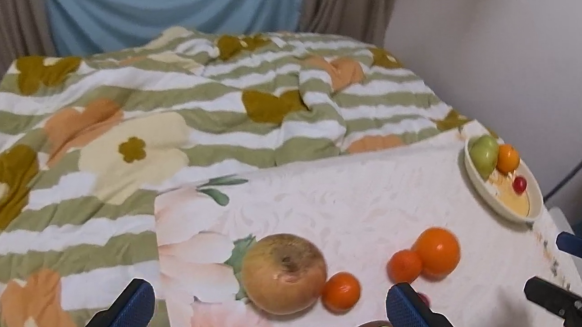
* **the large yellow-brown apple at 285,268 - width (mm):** 69
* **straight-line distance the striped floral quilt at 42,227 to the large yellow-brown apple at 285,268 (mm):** 588
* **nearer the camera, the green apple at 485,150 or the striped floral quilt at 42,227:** green apple
